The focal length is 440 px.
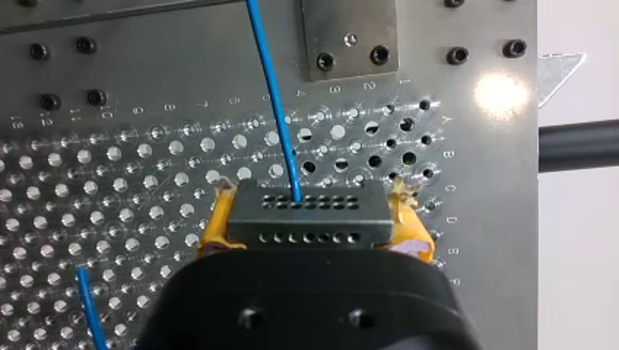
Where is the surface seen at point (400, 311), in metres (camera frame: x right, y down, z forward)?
(0.015, 0.021, 0.075)

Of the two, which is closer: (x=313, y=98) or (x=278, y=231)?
(x=278, y=231)

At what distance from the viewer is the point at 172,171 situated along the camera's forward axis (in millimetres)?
279

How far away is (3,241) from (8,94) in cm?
9.9

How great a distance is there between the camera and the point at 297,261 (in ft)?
0.28

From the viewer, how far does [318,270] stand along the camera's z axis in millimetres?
84

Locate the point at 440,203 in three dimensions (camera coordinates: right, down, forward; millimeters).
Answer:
(84, 11, 285)

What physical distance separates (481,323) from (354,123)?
0.16 m

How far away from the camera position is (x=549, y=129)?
0.29m

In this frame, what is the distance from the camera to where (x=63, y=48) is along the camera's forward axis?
268 millimetres

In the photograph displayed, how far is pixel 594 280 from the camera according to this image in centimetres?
30.7

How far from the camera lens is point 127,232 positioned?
0.29 meters

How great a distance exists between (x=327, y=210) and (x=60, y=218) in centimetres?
24.5

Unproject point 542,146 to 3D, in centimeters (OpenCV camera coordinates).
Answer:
(14.9, -2.6, 28.6)

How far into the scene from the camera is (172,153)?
0.908 feet

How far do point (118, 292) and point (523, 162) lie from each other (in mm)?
276

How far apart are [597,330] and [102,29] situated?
1.268ft

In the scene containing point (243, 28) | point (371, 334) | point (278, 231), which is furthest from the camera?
point (243, 28)

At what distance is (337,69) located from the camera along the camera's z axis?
0.838 ft

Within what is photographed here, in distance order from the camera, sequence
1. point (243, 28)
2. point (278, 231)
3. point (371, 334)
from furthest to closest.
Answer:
point (243, 28), point (278, 231), point (371, 334)

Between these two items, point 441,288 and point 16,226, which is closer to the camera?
point 441,288

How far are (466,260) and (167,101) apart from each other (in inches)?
8.55

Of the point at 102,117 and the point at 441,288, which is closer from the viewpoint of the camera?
the point at 441,288
